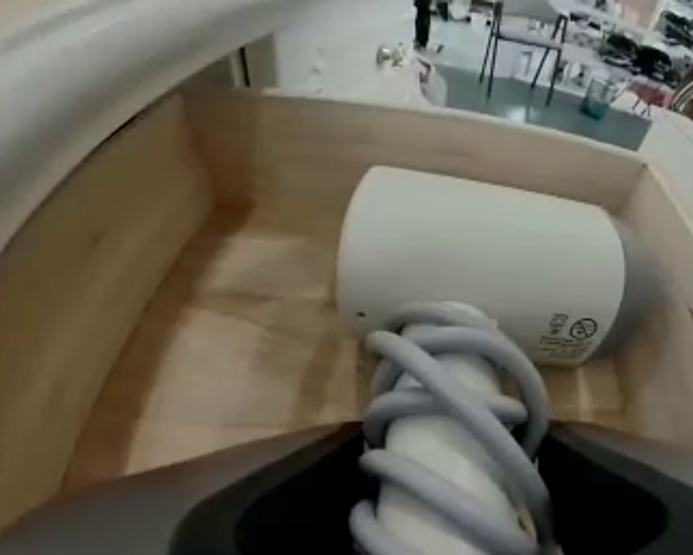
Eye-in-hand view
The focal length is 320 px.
Input: Tell me how far into the scene pixel (302, 224) sits, measured from the camera. Use a full sentence.
Output: Pixel (302, 224) sits 20 cm from the camera.
Input: What distance separates pixel (257, 373) from the camera? Use a full sentence.
Output: Measured from the camera, pixel (257, 373) is 15 cm away.
Input: Point to the hair dryer, then give the depth in cm. Write "absent" for anything that's not in the picture.
Output: (476, 278), 9 cm
